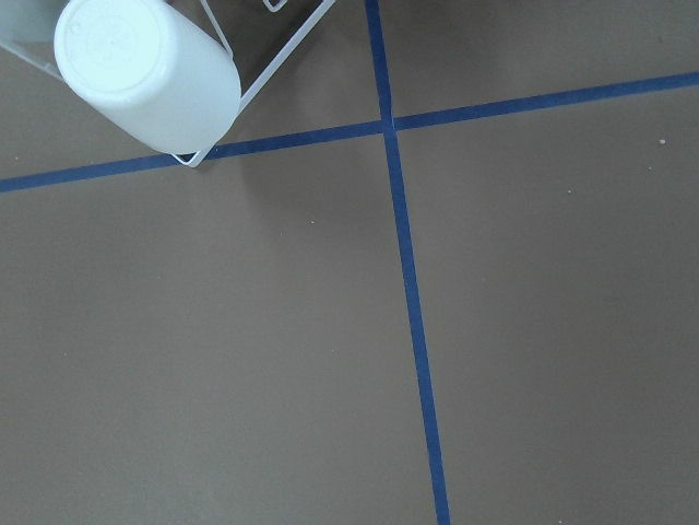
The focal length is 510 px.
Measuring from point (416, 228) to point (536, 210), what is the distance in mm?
89

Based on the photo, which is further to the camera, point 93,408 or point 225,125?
point 93,408

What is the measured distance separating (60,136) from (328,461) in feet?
1.060

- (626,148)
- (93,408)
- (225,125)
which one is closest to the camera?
(225,125)

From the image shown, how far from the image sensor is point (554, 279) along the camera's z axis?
0.378 m

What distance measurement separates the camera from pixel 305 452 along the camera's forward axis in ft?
1.284

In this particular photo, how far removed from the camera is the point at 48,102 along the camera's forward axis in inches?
15.27

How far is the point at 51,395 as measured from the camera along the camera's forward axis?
39.8 centimetres

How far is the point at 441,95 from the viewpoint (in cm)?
37.5

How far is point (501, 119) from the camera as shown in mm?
374

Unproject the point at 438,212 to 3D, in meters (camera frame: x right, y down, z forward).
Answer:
(0.066, -0.039, 0.379)

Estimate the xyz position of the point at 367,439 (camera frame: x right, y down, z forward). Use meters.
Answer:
(0.013, 0.133, 0.389)

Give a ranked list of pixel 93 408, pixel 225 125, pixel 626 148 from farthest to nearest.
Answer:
pixel 93 408, pixel 626 148, pixel 225 125

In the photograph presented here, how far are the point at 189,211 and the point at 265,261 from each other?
70 mm

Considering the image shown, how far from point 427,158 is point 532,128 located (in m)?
0.079

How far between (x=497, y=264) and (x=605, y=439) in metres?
0.155

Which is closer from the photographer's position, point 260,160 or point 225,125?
point 225,125

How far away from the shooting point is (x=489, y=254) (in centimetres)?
37.9

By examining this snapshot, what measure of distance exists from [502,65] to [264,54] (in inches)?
6.91

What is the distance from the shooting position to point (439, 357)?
384 mm

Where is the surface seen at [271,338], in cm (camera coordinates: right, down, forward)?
(-6.0, 5.6, 38.9)

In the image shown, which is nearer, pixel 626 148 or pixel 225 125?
pixel 225 125

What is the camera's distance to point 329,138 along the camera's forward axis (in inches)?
14.94
